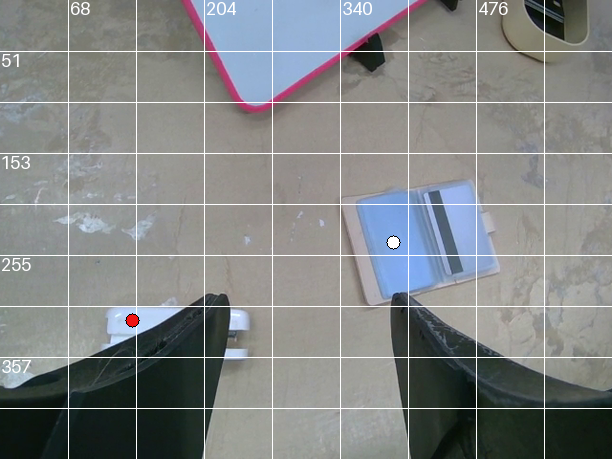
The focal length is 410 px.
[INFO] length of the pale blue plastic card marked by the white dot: 95mm
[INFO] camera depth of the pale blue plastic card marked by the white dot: 394mm
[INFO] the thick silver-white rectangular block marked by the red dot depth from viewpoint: 293mm
